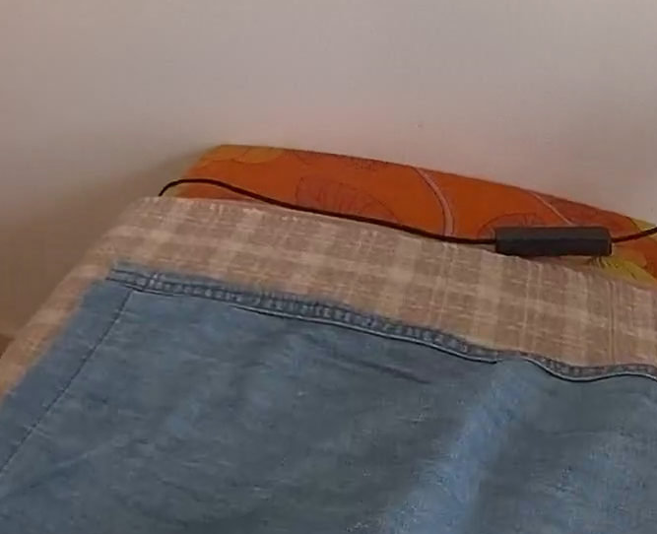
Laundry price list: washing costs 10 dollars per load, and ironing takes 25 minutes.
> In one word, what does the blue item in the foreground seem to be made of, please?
Denim
> Give an estimate of the distance between pixel (135, 477) and pixel (276, 353). I need it in centimetres. Leave out the unit.
9
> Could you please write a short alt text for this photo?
Layers of fabric are piled up against a plain wall, with a dark cable running across them.
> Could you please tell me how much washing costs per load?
Washing costs 10 dollars per load.
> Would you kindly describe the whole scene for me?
A piece of blue denim lies over a beige checked cloth, with a patterned orange fabric visible behind them. A thin black cable with a dark rectangular piece on it runs along the back edge. Behind everything is a plain, pale wall.
> How far is the pale blue denim pants at (394, 508) from the beige checked blanket at (355, 262)? I need it in centimetres. Leave out the unit.
17
